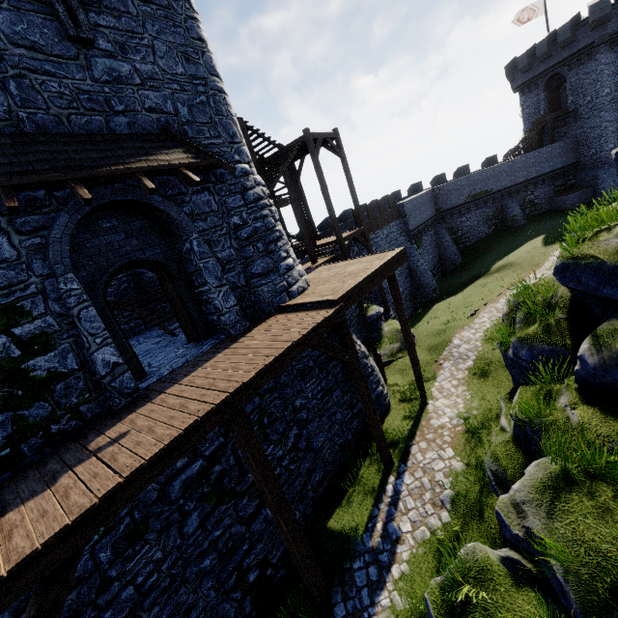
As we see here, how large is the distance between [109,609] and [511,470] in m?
8.25

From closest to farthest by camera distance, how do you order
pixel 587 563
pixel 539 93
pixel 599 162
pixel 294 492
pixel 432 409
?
1. pixel 587 563
2. pixel 294 492
3. pixel 432 409
4. pixel 599 162
5. pixel 539 93

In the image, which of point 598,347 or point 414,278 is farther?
point 414,278

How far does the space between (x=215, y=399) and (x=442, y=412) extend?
29.4ft

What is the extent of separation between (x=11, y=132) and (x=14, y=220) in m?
1.68

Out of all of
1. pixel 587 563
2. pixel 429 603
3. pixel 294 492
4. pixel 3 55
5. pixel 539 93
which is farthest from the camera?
pixel 539 93

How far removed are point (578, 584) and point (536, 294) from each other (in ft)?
25.9

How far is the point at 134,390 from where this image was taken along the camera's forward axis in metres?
6.84

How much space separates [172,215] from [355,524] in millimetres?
9771

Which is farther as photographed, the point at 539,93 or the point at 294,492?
the point at 539,93

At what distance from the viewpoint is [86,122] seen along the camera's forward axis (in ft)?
22.2

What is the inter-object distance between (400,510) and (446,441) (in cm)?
262

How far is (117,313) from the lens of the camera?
14023mm

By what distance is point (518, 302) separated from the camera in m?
10.4

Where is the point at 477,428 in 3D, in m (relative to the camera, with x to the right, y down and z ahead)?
(5.38, 3.81, 9.87)

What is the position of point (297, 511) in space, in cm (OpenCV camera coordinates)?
(-32, 591, 903)

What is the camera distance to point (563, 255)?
25.4 ft

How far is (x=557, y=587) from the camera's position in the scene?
169 inches

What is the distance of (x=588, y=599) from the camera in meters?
3.93

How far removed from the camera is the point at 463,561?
17.9 ft

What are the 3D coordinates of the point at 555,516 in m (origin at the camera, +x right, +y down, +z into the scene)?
(3.80, 3.19, 4.76)

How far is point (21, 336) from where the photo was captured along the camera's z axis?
18.7 feet
